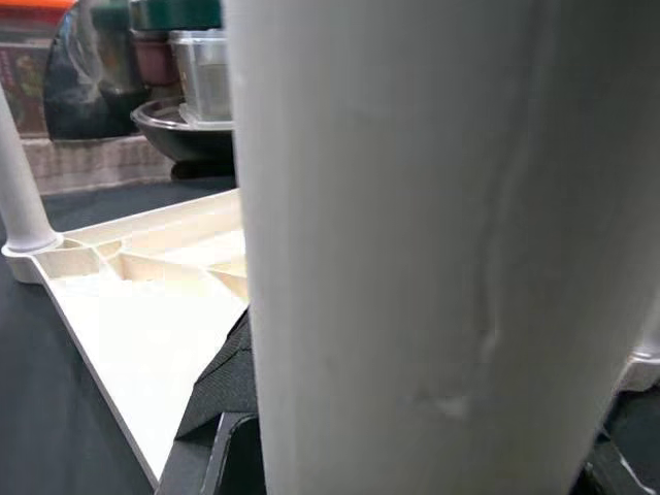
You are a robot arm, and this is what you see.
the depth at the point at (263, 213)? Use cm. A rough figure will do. The camera is 5 cm from the point at (263, 213).
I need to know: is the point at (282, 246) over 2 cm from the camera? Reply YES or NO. YES
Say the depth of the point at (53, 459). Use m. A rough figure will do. That's 0.28 m.
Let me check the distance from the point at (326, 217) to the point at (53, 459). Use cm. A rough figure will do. Straight line: 34 cm.
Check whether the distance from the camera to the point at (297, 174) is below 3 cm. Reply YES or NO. NO
